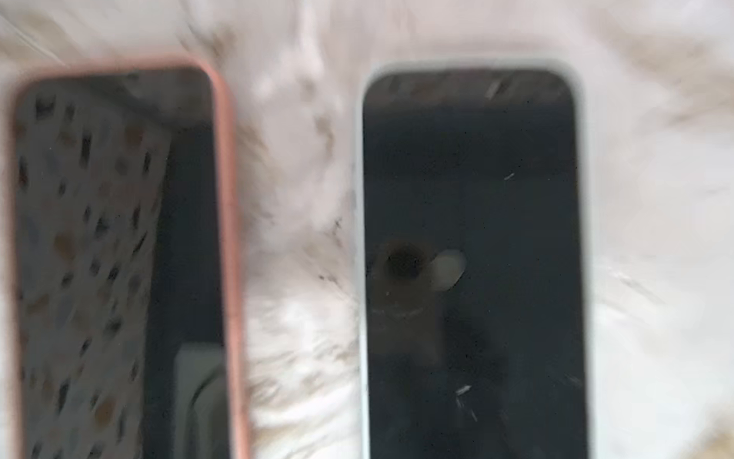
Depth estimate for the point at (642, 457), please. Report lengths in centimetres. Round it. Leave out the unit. 16
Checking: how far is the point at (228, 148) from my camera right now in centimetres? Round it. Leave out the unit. 18
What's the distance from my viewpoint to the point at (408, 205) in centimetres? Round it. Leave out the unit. 17
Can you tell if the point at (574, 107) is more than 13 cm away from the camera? Yes.
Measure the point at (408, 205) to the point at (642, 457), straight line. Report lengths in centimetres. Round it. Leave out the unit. 11
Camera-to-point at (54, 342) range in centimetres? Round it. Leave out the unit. 17
